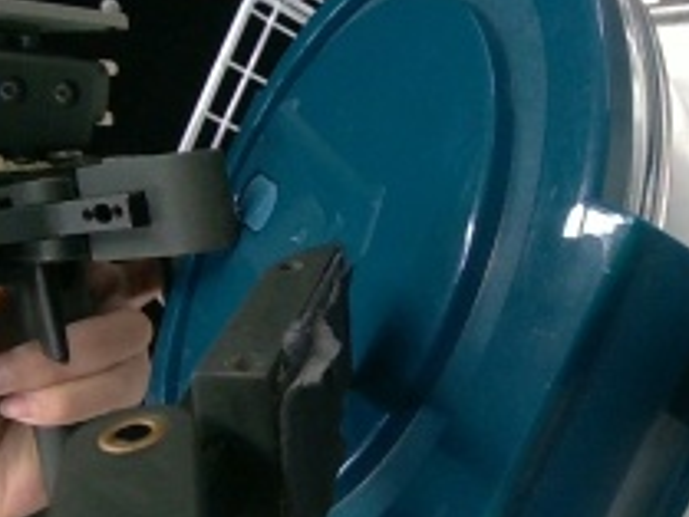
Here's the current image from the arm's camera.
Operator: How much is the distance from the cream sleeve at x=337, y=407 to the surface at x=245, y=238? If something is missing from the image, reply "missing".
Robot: missing
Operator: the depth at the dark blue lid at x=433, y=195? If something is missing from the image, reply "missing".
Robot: 9.5 cm.
